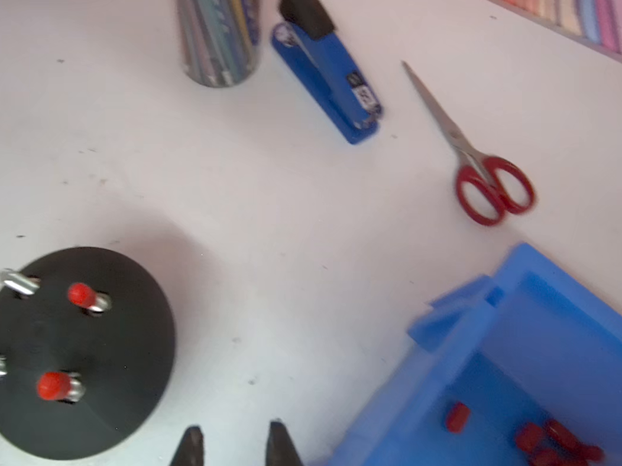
Which is nearest the camera out of the red-handled scissors at pixel (495,189) and pixel (290,286)?
Answer:
pixel (290,286)
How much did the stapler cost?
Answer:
Can't tell from the photo.
How far away does pixel (185,327) sit from the point where this was shot, in m? A rough figure will do.
Answer:
0.31
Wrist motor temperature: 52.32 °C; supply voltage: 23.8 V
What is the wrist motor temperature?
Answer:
The wrist motor temperature is 52.32 °C.
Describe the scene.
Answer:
A white surface holds a stapler, a pair of scissors, a cup of pens or pencils and a round black base with red-tipped metal pegs. A blue plastic bin in the lower right has several small red pieces inside. Two dark gripper tips show at the bottom edge.
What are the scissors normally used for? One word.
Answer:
Cutting
